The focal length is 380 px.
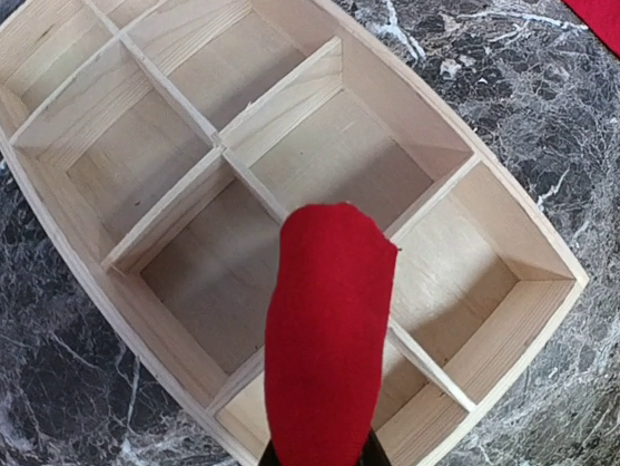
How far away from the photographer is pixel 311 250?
84 millimetres

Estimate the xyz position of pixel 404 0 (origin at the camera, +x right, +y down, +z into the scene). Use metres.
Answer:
(0.061, -0.149, 0.210)

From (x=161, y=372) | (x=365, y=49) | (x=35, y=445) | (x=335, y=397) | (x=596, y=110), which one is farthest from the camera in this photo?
(x=596, y=110)

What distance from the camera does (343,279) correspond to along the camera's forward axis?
82mm

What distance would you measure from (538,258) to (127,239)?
184 mm

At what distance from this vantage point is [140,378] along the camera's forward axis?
0.592 feet

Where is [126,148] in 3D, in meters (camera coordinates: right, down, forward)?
(-0.101, -0.046, 0.191)

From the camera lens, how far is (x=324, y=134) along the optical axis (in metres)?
0.195

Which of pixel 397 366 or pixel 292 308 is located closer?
pixel 292 308

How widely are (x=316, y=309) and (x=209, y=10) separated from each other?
0.578ft

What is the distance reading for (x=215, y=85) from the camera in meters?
0.196

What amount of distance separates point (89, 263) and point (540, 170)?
243 mm

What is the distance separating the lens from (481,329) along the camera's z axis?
18.4 cm

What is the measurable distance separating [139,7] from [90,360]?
0.706 ft

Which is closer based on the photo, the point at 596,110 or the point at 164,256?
the point at 164,256

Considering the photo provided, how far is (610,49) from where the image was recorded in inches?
8.42

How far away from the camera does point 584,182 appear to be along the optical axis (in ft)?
0.661

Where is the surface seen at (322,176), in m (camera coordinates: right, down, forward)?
(0.006, -0.028, 0.193)

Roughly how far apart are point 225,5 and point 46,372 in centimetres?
23.4

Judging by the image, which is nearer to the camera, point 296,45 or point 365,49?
point 365,49

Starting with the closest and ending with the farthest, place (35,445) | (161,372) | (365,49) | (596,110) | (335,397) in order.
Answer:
(335,397), (161,372), (365,49), (35,445), (596,110)

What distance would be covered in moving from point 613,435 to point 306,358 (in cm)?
26.9

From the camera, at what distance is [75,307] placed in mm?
183
